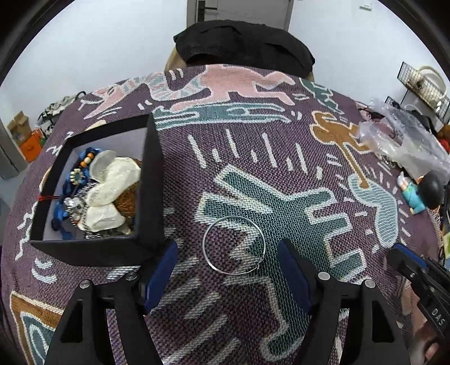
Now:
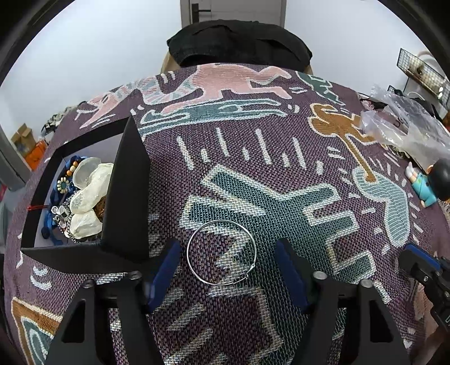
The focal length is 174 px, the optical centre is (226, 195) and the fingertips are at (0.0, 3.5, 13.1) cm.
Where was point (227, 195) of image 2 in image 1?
[238, 194]
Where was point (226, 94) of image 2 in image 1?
[233, 96]
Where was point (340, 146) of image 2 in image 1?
[338, 154]
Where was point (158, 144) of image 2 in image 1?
[170, 141]
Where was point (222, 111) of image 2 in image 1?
[230, 113]
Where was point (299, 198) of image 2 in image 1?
[301, 199]
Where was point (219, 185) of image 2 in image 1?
[231, 184]
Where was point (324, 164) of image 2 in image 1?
[323, 169]
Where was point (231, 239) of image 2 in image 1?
[242, 233]
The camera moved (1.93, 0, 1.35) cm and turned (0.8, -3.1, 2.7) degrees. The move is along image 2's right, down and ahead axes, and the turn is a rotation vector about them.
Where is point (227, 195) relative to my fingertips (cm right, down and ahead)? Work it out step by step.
Match in image 1: (238, 194)
Lens distortion: small
Without the rotation = (238, 194) rotated by (-0.8, 3.1, -2.7) degrees = (247, 196)
Disparity in x = 247 - 227 = 20 px
Pixels from centre = 247 - 226 = 21 px
Depth = (focal length * move right - pixels from centre * move ahead) / disparity = (174 * 1.93 - 21 * 1.35) / 20 = (335.82 - 28.35) / 20 = 307.47 / 20 = 15.4 cm
Right of the camera = (x - centre x) * depth / focal length = (227 - 226) * 15.4 / 174 = 0.1 cm
Down from the camera = (y - centre y) * depth / focal length = (195 - 195) * 15.4 / 174 = 0.0 cm
Offset = (right, down, depth) - fingertips = (0.1, 0.0, 15.4) - (0.0, 3.5, 13.1) = (0.1, -3.5, 2.3) cm
Between the fingers? no
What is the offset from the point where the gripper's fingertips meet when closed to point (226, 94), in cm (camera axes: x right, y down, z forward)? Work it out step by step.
Match in image 1: (233, 96)
Lens distortion: large, but it mostly cancels out here
Without the rotation = (233, 96) rotated by (-0.8, 3.1, -2.7) degrees = (238, 98)
Disparity in x = 238 - 226 = 12 px
Pixels from centre = 238 - 226 = 12 px
Depth = (focal length * move right - pixels from centre * move ahead) / disparity = (174 * 1.93 - 12 * 1.35) / 12 = (335.82 - 16.2) / 12 = 319.62 / 12 = 26.6 cm
Right of the camera ≈ -0.1 cm
Down from the camera ≈ -17.6 cm
Offset = (right, down, depth) - fingertips = (-0.1, -17.6, 26.6) - (0.0, 3.5, 13.1) = (-0.1, -21.1, 13.5) cm
Between the fingers? no
